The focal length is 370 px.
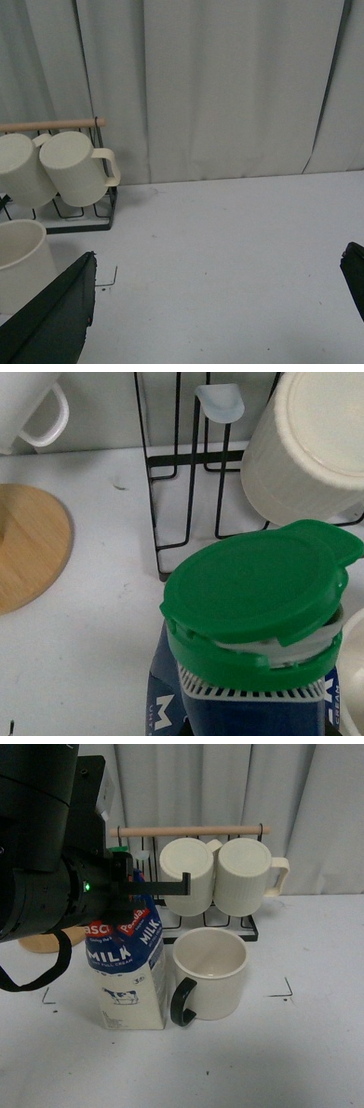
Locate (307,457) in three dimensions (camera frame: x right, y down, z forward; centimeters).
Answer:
(5.8, -4.4, 16.8)

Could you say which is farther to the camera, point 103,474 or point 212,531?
point 103,474

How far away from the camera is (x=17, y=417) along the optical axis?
22.2 cm

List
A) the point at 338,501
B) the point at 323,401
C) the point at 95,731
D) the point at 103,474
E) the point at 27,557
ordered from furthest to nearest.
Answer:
the point at 103,474 → the point at 27,557 → the point at 95,731 → the point at 338,501 → the point at 323,401

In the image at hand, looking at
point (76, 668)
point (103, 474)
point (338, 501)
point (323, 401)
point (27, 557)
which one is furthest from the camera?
point (103, 474)

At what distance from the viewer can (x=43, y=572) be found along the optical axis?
0.29 metres

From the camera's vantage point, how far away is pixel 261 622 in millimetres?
56

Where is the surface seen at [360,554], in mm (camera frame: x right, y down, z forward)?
(33, 0, 67)

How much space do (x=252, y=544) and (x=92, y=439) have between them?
315 mm

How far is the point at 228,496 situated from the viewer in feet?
1.11

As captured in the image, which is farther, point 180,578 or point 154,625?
point 154,625

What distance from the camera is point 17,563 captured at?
294 millimetres

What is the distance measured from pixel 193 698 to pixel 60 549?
10.25 inches

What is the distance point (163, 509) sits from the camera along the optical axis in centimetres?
33.2

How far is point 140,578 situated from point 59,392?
0.14 m

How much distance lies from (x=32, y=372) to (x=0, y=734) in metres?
0.22

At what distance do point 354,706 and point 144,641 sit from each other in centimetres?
15.0

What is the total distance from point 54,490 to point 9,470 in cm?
5.5

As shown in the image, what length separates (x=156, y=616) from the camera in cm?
28.5

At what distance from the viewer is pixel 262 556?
68 mm

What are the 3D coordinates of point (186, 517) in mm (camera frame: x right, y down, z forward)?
(4, -32, 328)

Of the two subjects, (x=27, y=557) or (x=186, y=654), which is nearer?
(x=186, y=654)

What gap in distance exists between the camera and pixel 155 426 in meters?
0.34
